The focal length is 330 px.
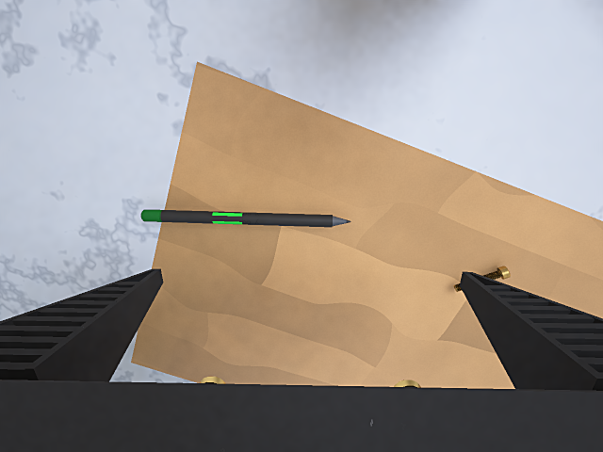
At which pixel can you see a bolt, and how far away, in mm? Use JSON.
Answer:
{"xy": [497, 274], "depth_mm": 206}

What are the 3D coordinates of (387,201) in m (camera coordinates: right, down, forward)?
(0.051, -0.015, 0.198)

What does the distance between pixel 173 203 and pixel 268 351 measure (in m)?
0.126

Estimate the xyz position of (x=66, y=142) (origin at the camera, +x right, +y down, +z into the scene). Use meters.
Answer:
(-0.138, -0.049, 0.195)

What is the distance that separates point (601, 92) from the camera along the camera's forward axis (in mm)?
171

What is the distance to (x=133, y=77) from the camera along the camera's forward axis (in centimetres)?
18.0

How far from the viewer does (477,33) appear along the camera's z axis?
0.539ft

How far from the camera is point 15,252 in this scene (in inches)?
8.85

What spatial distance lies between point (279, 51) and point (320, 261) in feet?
0.406

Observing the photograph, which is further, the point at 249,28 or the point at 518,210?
the point at 518,210

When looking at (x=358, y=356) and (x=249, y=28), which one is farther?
(x=358, y=356)

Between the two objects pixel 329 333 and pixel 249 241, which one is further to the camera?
pixel 329 333

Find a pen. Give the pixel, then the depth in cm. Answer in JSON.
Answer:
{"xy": [241, 217], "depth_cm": 19.9}

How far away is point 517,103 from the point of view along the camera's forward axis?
0.574ft

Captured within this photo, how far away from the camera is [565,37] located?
0.163m

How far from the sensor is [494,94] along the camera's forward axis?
0.571 ft

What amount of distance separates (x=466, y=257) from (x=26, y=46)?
0.278 metres

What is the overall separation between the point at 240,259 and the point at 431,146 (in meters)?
0.135

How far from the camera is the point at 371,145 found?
18.7cm
